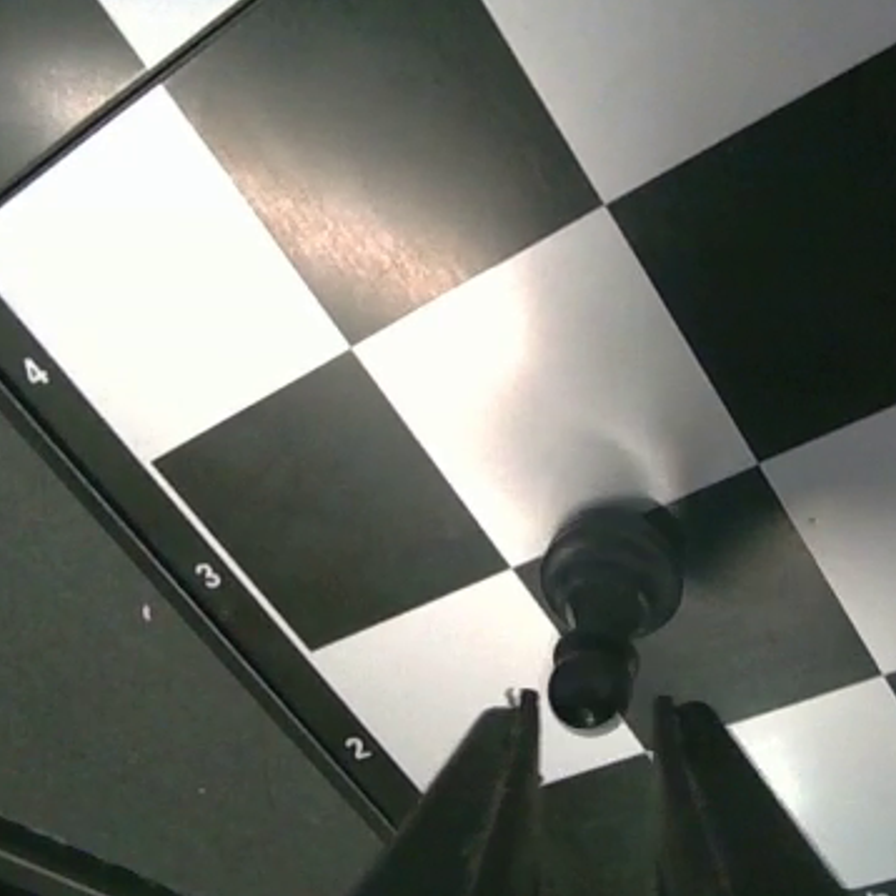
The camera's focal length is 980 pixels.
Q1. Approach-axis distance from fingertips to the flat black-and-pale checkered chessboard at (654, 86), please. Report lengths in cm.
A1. 1.9 centimetres

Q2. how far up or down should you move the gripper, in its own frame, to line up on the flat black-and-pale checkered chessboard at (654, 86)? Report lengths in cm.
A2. 6.0 centimetres up

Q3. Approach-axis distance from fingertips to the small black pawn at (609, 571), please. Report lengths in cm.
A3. 1.5 centimetres

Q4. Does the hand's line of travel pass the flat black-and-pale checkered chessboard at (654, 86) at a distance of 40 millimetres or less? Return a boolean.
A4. false

